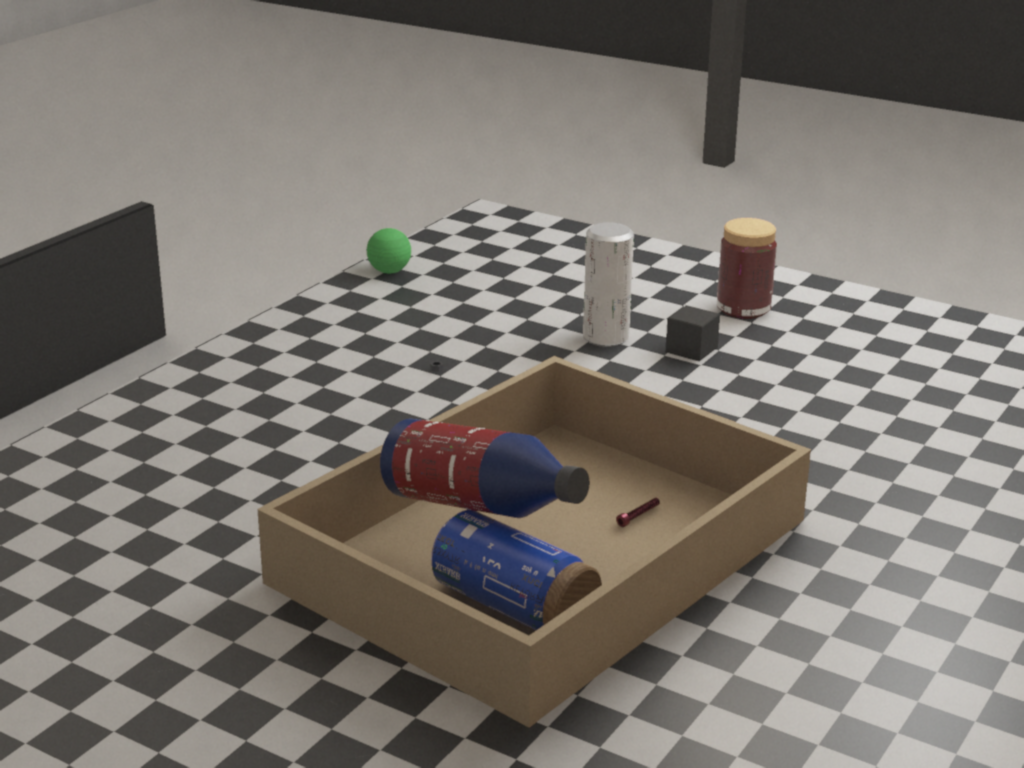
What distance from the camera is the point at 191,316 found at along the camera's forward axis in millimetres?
3409

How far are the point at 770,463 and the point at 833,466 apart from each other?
128 mm

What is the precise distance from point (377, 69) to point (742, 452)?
12.683 ft

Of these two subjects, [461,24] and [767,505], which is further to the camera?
[461,24]

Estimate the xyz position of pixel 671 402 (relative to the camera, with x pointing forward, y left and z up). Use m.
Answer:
(1.542, -0.153, -0.018)

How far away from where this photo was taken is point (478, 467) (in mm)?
1324

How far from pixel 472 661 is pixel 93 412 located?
0.62 metres

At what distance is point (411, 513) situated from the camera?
1.49m

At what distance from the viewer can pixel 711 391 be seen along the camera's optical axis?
1731 millimetres

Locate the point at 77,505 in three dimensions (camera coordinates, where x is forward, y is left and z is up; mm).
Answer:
(1506, 408, -114)

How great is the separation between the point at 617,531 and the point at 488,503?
0.607ft

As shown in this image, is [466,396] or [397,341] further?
[397,341]

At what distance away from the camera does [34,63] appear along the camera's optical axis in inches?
204.28

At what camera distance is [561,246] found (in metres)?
2.11

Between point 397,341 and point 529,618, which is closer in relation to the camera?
point 529,618

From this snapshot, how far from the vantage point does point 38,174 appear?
4218 mm

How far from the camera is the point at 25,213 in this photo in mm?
3957
